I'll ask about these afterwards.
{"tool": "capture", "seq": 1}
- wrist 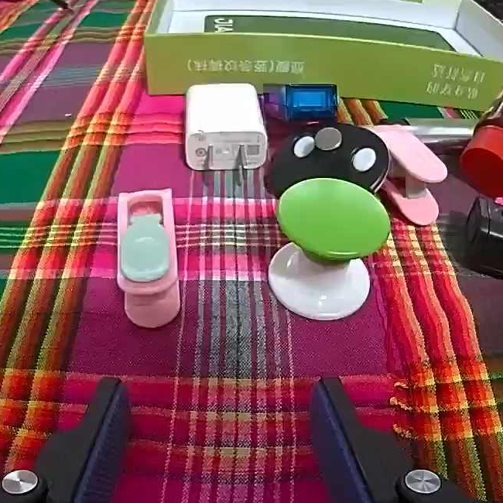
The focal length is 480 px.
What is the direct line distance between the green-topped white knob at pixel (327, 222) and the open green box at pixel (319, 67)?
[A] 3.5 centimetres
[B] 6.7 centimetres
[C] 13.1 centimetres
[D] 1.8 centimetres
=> C
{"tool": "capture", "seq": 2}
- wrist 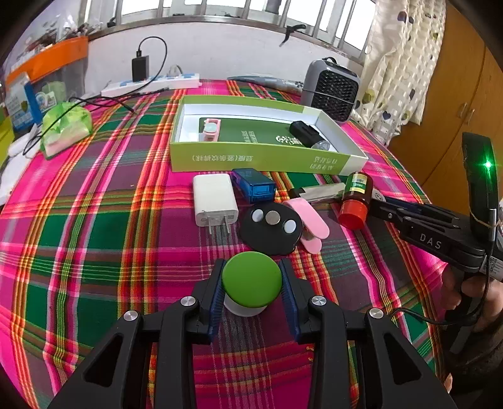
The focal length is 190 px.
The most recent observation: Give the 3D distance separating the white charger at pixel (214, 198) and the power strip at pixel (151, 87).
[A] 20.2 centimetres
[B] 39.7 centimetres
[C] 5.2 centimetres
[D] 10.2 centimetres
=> B
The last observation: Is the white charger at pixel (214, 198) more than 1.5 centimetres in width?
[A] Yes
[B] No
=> A
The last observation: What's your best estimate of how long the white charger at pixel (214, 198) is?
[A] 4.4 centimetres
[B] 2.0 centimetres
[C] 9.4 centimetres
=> A
